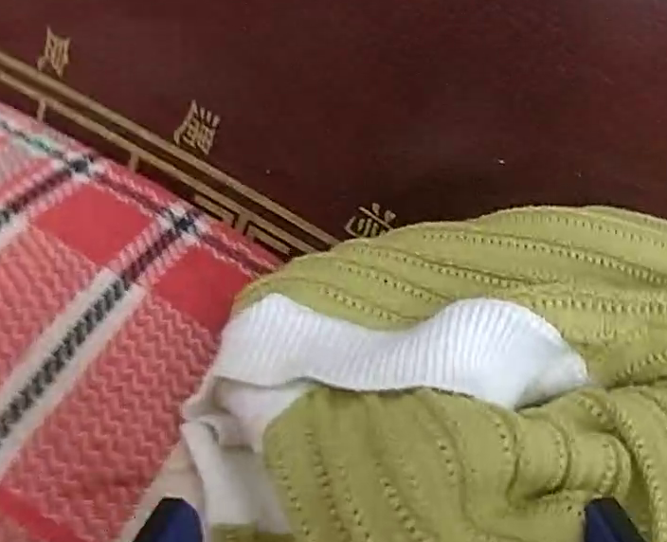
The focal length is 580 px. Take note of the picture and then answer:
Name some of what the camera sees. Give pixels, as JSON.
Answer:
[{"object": "white band", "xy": [409, 349]}, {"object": "crumpled green ribbed sweater", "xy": [599, 424]}]

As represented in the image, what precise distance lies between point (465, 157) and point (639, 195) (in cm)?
5.7

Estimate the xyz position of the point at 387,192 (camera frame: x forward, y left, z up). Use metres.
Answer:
(0.194, -0.017, 0.026)

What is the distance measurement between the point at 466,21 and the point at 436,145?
0.041 m

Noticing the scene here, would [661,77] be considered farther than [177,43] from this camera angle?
No

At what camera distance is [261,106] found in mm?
193

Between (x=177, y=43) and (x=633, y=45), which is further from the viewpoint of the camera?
(x=177, y=43)

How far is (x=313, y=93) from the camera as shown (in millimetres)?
186

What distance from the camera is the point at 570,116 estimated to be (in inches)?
6.43

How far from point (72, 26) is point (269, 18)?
0.082 meters

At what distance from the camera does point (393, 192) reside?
0.193m

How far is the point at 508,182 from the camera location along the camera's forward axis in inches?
7.07

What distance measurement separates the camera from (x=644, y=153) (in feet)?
0.526

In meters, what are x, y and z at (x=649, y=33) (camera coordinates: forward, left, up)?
(0.143, -0.088, 0.073)

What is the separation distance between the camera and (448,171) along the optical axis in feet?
0.605

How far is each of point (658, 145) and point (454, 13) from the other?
0.073 metres

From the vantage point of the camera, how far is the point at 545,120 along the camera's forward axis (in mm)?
167
